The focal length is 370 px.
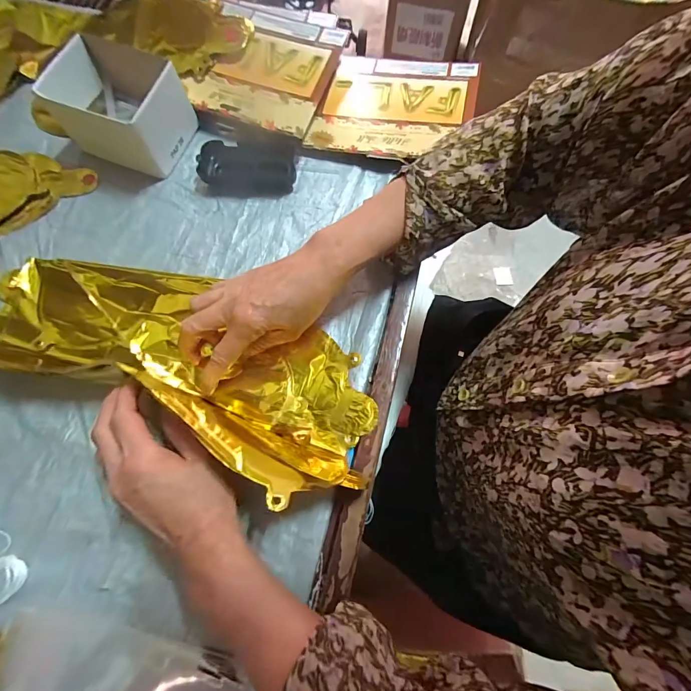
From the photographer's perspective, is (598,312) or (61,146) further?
(61,146)

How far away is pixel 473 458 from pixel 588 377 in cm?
13.0

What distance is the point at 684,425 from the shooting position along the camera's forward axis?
6.86 inches

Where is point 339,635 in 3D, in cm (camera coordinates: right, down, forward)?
(-0.4, 18.1, 23.2)

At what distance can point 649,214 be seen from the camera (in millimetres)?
230

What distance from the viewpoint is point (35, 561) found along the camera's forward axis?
12.25 inches

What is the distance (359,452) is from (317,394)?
68 mm

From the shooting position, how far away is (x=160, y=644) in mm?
291

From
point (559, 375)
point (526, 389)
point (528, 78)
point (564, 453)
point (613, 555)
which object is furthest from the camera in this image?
point (528, 78)

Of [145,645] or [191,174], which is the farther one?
[191,174]

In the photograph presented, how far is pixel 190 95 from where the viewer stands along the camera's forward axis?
45.1 centimetres

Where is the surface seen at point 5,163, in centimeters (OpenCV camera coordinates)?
(-40.2, -21.4, 43.9)

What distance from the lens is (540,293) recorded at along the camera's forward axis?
303 millimetres

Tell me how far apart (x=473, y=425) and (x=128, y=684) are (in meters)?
0.34

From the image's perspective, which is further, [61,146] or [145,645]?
[61,146]

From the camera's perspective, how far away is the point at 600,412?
20.3 cm

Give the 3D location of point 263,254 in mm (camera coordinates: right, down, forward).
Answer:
(-91, -101, 412)

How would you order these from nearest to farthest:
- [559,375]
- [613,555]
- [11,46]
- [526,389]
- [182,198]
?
1. [613,555]
2. [559,375]
3. [526,389]
4. [182,198]
5. [11,46]

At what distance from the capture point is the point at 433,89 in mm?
460

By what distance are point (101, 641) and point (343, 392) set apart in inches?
10.76

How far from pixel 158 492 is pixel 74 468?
0.14m

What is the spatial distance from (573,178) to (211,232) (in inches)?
13.99

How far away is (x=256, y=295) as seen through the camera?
318 millimetres
